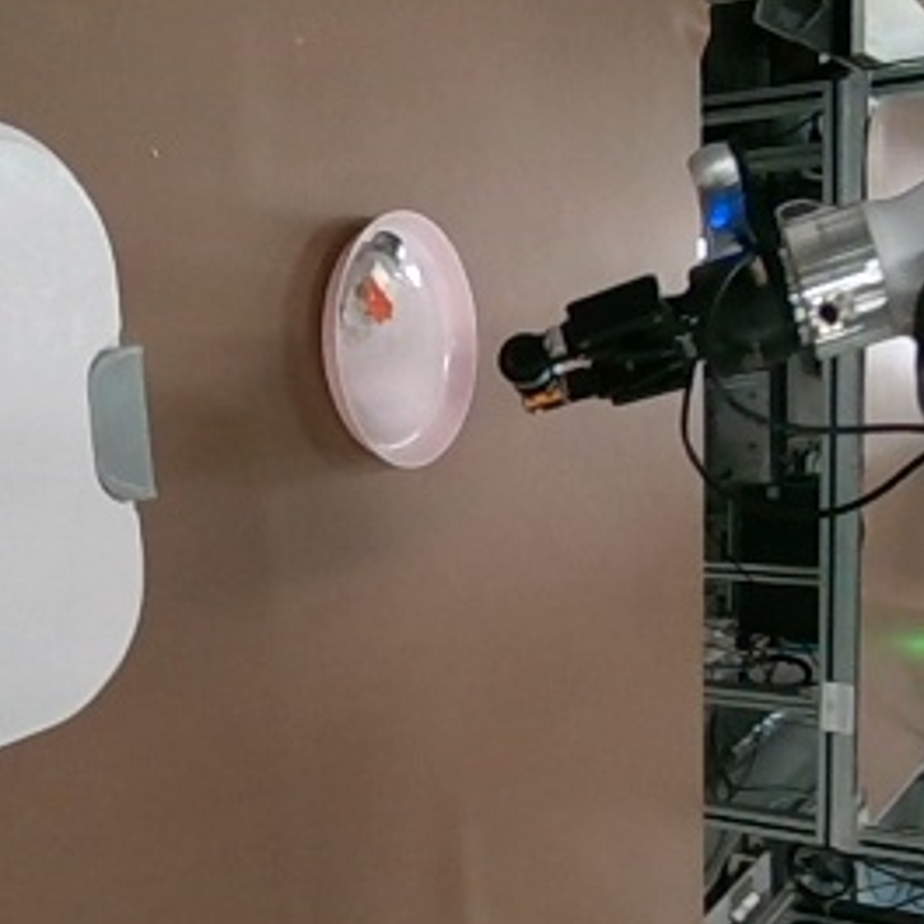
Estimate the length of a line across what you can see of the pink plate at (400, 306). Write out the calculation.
Physical size ≈ 17.9 cm
Opposite edges: (399, 211), (399, 463)
Size in pixels = 463 - 211 = 252 px
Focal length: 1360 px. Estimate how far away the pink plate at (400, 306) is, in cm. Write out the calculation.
Distance = focal length * physical size / size in pixels = 1360 * 17.9 / 252 = 96.6 cm
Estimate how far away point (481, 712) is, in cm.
113.8
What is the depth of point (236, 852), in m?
0.885
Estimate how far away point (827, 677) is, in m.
2.150
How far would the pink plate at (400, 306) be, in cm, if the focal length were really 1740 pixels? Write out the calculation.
Distance = focal length * physical size / size in pixels = 1740 * 17.9 / 252 = 123.6 cm
